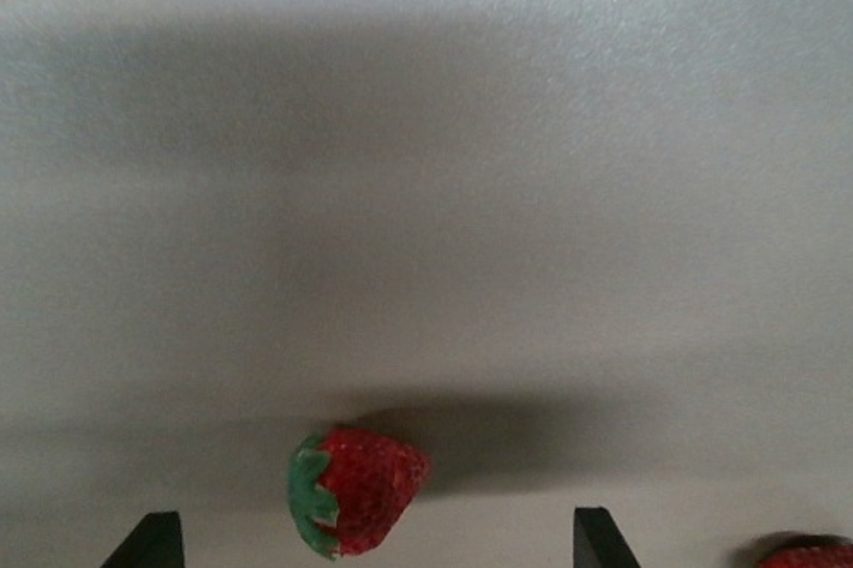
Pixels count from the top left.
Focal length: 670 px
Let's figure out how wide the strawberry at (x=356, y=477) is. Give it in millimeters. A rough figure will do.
My estimate is 31 mm.
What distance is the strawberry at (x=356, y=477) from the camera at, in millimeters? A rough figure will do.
About 166 mm from the camera.
